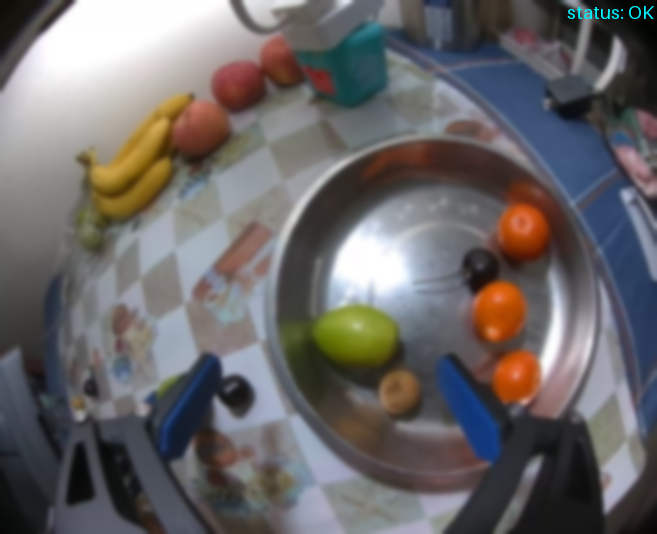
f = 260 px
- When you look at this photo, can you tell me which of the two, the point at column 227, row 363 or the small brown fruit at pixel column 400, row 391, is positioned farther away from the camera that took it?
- The point at column 227, row 363
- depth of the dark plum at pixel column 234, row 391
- Around 15.6 centimetres
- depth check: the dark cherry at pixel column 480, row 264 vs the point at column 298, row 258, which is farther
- The point at column 298, row 258
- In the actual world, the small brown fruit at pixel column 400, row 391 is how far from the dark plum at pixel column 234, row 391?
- Around 11.3 centimetres
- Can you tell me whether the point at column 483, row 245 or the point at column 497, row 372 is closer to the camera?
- The point at column 497, row 372
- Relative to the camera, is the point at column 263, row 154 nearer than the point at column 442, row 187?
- Nope
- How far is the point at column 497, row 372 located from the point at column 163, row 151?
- Around 41.2 centimetres
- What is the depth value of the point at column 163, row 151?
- Around 25.8 centimetres
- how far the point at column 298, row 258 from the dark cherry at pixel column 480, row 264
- Around 12.0 centimetres
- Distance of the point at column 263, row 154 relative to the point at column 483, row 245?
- Around 22.0 centimetres
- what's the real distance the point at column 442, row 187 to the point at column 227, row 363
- Around 22.1 centimetres
